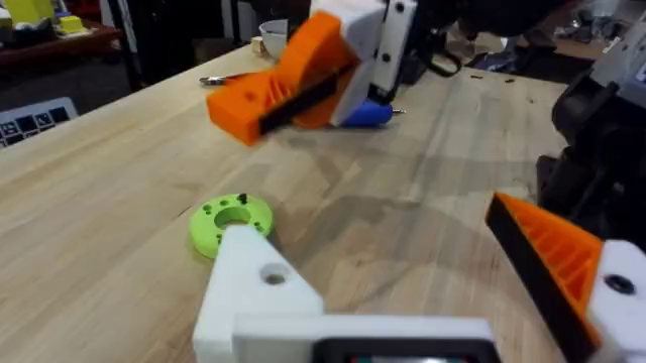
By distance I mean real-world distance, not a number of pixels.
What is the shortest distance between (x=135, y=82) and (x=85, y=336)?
2719 mm

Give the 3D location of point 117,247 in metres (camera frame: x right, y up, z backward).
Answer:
(-0.209, -0.065, -0.380)

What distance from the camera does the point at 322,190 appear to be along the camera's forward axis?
47.3 cm

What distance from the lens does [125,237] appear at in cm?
39.3

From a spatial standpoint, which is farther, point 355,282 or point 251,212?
point 251,212

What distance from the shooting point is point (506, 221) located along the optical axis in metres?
0.182

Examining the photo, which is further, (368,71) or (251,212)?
(251,212)

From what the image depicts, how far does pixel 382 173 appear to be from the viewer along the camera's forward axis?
0.510 m

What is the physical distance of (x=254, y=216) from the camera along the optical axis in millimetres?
397

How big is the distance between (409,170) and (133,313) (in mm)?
375

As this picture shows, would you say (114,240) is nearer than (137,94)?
Yes

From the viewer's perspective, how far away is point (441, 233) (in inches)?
16.49

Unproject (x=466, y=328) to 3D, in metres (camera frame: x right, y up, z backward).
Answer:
(0.041, -0.040, -0.103)

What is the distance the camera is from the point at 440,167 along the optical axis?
529mm

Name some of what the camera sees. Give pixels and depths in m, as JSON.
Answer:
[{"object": "blue screwdriver", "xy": [365, 114], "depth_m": 0.590}]

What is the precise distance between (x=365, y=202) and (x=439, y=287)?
141 mm

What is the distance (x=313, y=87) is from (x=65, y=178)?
0.396 m

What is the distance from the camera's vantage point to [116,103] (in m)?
0.658
